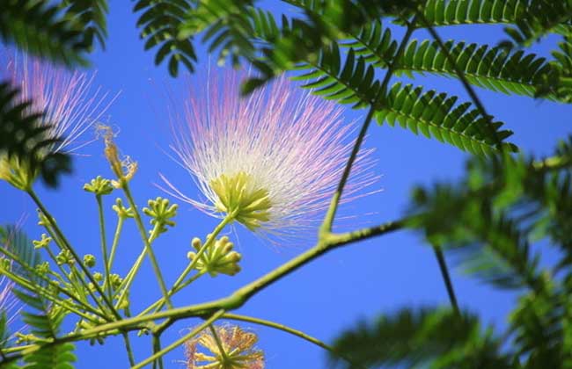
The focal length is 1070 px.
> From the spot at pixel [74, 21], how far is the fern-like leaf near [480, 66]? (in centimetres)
14.1 centimetres.
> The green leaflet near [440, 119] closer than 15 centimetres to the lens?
No.
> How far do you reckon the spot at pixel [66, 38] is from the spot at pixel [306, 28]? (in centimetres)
5.4 centimetres.
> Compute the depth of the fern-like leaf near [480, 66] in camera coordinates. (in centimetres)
33.4 centimetres.
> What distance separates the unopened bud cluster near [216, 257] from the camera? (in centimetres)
34.0 centimetres.
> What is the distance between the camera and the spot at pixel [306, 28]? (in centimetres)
24.3 centimetres.
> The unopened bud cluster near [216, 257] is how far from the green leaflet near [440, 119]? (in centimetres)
8.4 centimetres.
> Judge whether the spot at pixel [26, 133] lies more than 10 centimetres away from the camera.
Yes.
